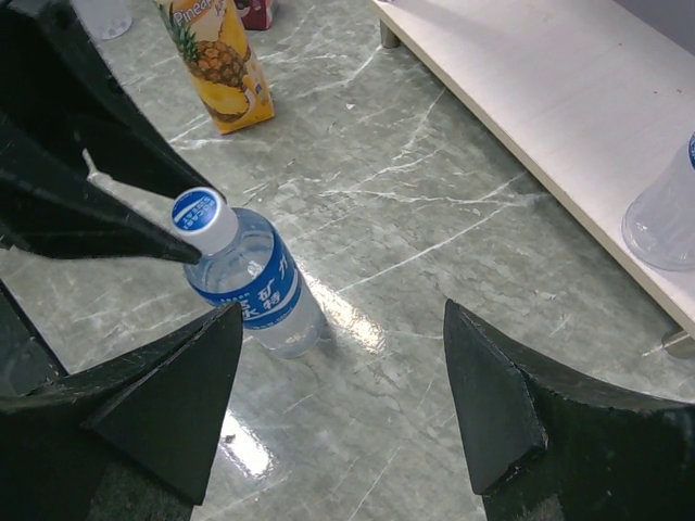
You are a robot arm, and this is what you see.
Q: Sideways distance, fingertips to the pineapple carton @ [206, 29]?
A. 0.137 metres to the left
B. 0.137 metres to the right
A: A
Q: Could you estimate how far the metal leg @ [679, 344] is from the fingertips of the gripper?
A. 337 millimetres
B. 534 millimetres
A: A
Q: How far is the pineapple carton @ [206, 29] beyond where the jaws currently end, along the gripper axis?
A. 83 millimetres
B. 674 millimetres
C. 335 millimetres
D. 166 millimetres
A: C
